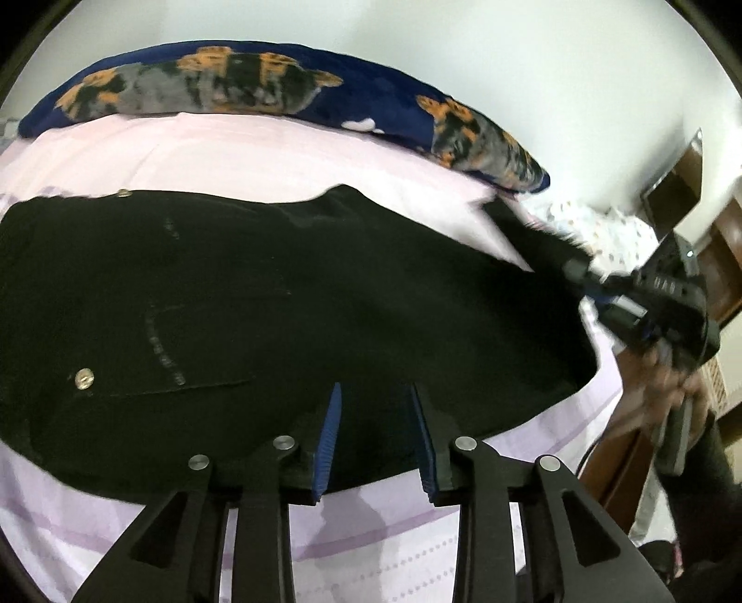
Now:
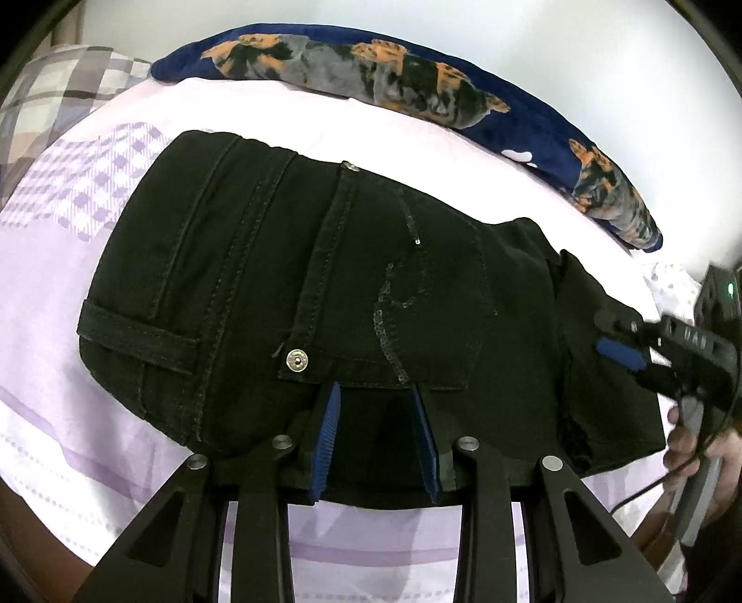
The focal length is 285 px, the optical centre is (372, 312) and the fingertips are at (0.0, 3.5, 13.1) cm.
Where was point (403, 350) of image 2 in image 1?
[174, 354]
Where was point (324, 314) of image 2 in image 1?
[103, 334]
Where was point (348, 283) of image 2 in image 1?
[122, 307]
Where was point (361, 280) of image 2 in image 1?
[132, 297]
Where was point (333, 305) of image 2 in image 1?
[110, 325]
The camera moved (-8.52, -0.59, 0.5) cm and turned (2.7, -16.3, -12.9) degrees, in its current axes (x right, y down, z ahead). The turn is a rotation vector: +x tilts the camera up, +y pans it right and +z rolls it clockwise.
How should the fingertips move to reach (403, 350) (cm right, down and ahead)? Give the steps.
Match in image 1: (174, 354)
Lens distortion: too large to triangulate
Estimated depth: about 13.9 cm
Right of the camera = (x - centre x) * depth / focal length = (403 - 372) * 13.9 / 285 = 1.5 cm
Down from the camera = (y - centre y) * depth / focal length = (350 - 312) * 13.9 / 285 = 1.9 cm
From the fingertips = (right, down, depth) - fingertips = (1.5, 1.9, 13.9) - (0.0, 3.5, 13.1) = (1.5, -1.6, 0.8) cm
If I closed now, would that point be between the fingertips? maybe
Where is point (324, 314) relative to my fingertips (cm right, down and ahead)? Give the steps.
Match in image 1: (103, 334)
Lens distortion: too large to triangulate
Estimated depth: about 12.7 cm
Right of the camera = (x - centre x) * depth / focal length = (324 - 372) * 12.7 / 285 = -2.1 cm
Down from the camera = (y - centre y) * depth / focal length = (314 - 312) * 12.7 / 285 = 0.1 cm
From the fingertips = (right, down, depth) - fingertips = (-2.1, 0.1, 12.7) - (0.0, 3.5, 13.1) = (-2.1, -3.4, -0.4) cm
If I closed now, would that point be between the fingertips? no
